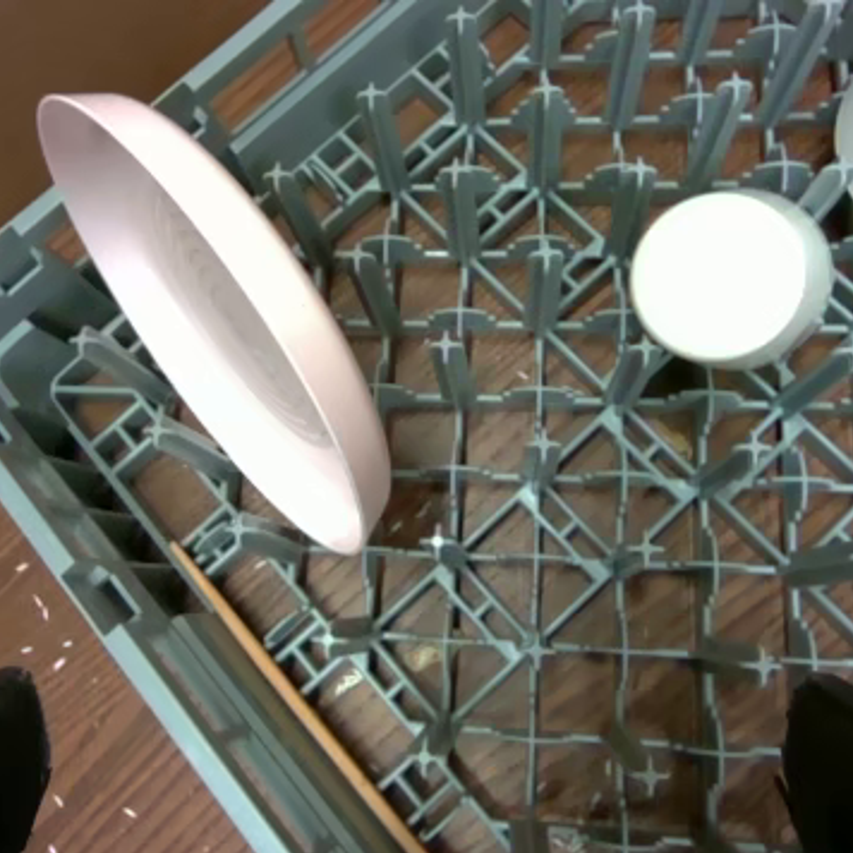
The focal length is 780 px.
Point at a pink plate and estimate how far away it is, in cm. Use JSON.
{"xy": [216, 303], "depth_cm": 31.1}
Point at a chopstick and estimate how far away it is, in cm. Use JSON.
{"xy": [291, 696], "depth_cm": 34.3}
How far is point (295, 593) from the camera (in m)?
0.364
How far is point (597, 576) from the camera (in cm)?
34.9
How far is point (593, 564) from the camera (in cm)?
35.0
